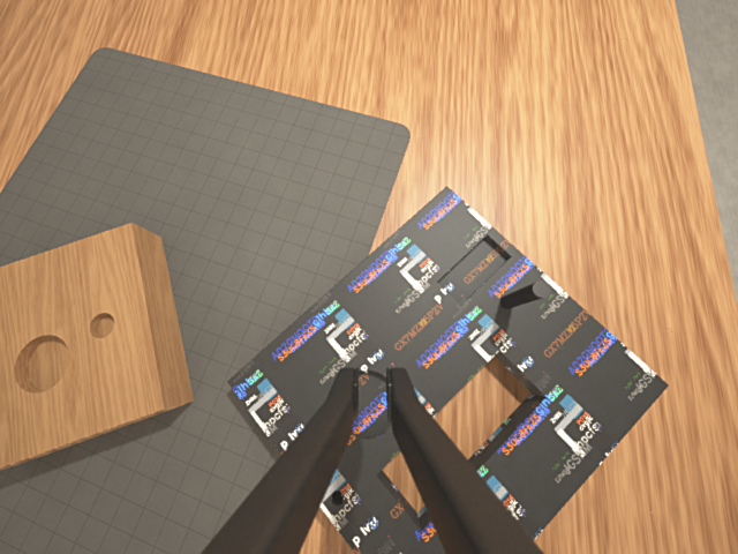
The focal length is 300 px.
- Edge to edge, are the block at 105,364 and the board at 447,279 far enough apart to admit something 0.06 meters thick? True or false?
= False
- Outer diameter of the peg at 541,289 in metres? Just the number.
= 0.01
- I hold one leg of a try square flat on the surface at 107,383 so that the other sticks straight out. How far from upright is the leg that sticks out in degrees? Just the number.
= 0
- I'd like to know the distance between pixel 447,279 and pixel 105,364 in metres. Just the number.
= 0.23
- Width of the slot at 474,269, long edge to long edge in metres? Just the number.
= 0.02
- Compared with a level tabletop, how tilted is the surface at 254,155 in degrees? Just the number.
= 0
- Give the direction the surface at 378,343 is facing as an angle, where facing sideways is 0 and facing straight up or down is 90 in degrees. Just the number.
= 90
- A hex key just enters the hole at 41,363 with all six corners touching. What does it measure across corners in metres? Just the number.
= 0.04
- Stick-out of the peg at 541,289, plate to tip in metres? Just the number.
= 0.05
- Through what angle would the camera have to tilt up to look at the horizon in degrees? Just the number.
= 76
